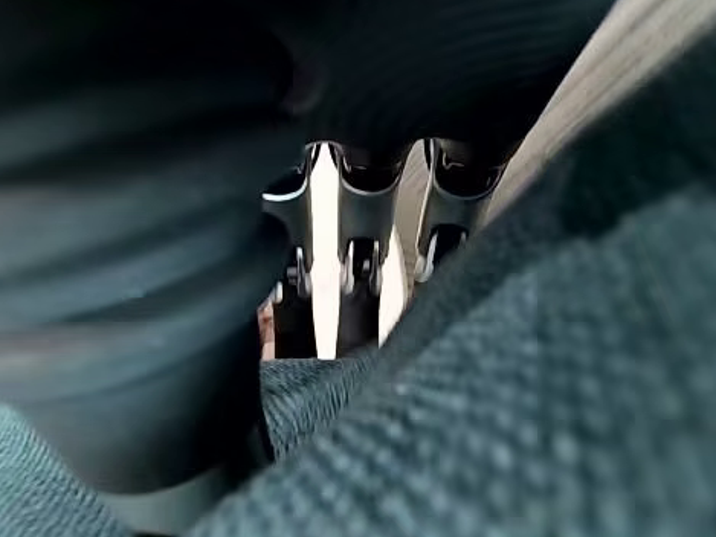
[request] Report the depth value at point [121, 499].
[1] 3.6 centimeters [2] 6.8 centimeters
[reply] 2
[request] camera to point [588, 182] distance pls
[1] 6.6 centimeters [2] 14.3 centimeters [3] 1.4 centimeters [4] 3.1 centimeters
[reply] 1
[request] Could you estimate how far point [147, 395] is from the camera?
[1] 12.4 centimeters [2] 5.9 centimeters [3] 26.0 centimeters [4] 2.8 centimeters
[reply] 2
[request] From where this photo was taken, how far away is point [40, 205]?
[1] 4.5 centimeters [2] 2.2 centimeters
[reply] 1
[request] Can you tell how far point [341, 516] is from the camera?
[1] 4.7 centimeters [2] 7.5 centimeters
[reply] 1
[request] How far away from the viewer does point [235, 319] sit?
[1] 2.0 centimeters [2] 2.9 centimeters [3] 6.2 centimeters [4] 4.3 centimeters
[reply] 3
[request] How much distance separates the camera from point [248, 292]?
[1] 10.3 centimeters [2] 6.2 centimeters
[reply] 2
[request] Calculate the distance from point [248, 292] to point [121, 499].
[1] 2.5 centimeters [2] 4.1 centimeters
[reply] 2
